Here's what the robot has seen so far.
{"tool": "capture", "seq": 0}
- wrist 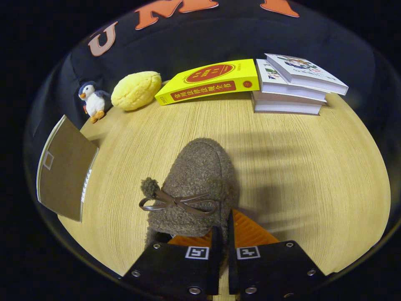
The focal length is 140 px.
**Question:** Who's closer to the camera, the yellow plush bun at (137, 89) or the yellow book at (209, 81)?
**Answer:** yellow book

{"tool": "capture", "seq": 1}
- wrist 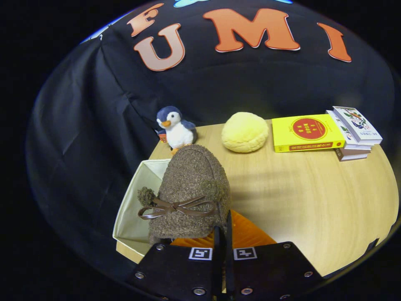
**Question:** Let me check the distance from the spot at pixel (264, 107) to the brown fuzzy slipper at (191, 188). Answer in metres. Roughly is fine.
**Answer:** 0.62

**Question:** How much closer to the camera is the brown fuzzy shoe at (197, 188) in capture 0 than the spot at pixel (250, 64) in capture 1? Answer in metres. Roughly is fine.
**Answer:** 0.31

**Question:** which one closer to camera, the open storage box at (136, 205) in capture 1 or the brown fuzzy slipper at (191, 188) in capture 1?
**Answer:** brown fuzzy slipper

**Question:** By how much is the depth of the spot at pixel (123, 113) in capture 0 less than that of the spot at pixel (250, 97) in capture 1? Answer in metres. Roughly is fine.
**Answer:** 0.14

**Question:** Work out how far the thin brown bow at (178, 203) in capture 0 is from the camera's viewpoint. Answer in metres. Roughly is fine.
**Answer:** 0.11

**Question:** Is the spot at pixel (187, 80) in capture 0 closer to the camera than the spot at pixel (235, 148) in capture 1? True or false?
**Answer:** true

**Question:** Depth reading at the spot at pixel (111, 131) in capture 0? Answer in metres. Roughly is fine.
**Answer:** 0.38

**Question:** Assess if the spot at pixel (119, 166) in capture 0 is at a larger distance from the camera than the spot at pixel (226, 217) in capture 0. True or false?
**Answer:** true

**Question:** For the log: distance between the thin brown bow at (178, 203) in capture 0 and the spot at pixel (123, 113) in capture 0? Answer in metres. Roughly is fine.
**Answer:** 0.46

